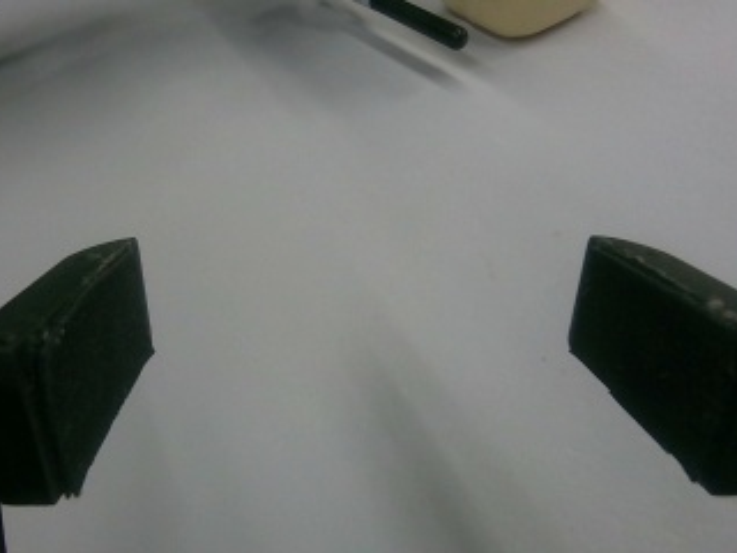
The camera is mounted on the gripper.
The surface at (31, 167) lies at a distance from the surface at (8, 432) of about 29 centimetres.
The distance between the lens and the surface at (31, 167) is 28 centimetres.
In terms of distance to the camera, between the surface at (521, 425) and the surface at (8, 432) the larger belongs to the surface at (521, 425).
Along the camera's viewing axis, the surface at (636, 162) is 24 centimetres out.
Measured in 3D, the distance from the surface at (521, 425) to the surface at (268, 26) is 32 centimetres.
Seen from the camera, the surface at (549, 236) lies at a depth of 22 centimetres.
